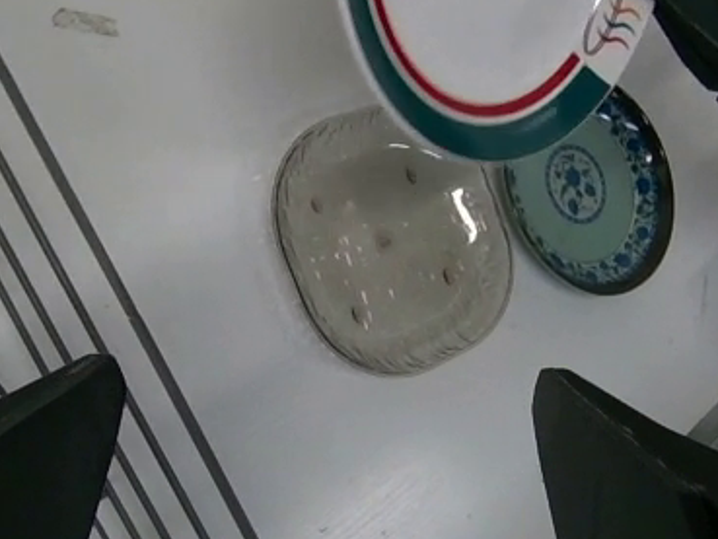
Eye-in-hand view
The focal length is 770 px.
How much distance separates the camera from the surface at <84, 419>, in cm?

About 13.2 centimetres.

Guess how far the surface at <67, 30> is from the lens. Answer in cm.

About 36.4 centimetres.

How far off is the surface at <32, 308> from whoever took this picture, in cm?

About 33.6 centimetres.

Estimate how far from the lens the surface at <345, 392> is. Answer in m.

About 0.404 metres.

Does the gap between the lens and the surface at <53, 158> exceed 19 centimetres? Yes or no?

Yes.

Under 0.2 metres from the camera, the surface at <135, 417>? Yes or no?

No.

